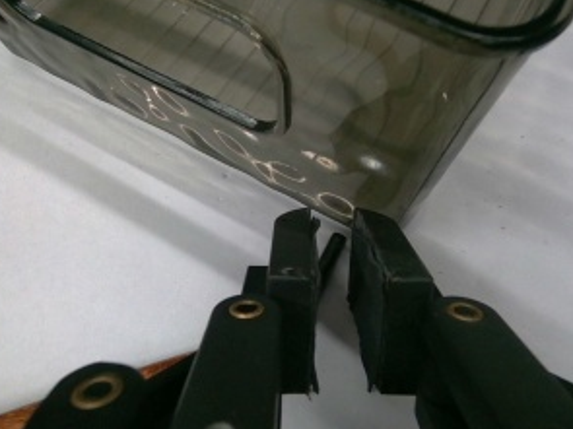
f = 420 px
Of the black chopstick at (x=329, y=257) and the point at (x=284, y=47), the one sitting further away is the black chopstick at (x=329, y=257).
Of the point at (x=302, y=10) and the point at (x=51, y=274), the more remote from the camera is the point at (x=51, y=274).
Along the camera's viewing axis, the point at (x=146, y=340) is one hundred nine millimetres out.
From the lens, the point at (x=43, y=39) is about one hundred nineteen millimetres away.
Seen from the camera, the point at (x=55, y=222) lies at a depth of one hundred twenty-three millimetres.
